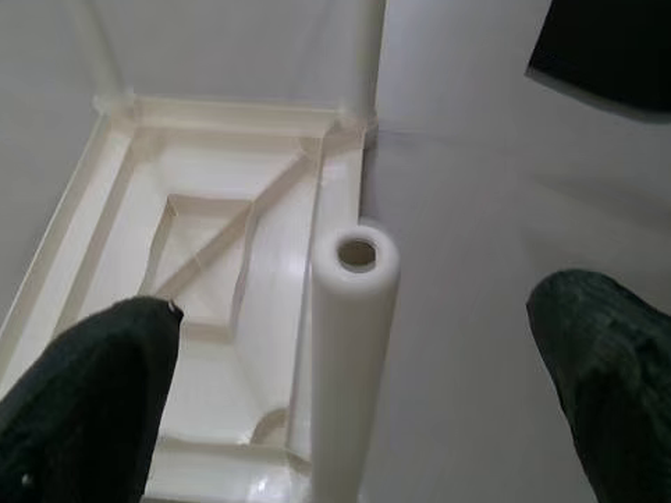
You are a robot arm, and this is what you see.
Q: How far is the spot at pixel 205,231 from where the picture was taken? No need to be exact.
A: 65 cm
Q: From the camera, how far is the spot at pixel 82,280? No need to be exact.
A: 61 cm
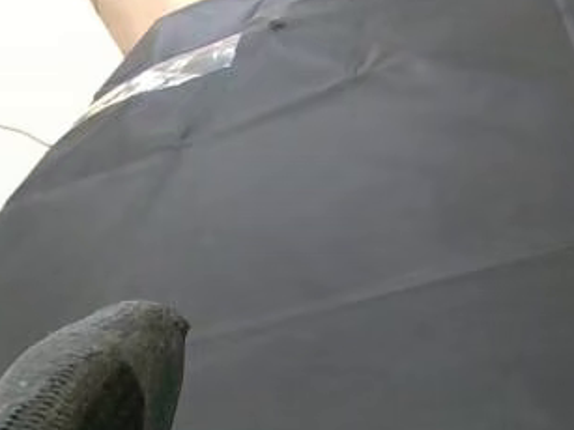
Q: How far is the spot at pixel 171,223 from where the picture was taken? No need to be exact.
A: 39 cm
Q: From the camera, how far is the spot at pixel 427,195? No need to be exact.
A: 30 cm
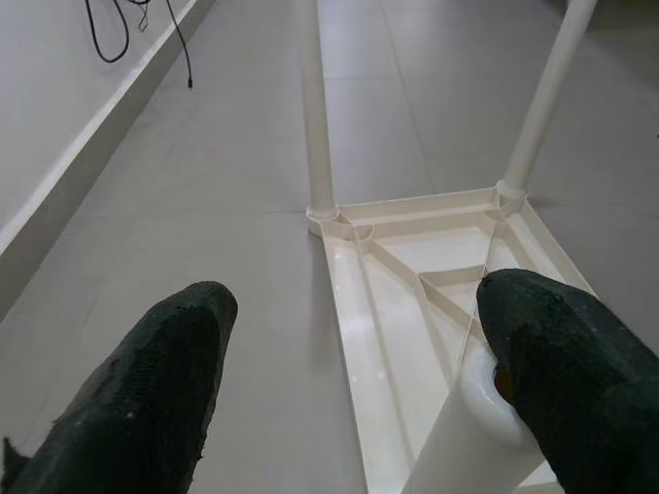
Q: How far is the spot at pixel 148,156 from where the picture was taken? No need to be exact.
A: 91 cm
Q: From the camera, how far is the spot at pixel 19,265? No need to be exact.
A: 67 cm
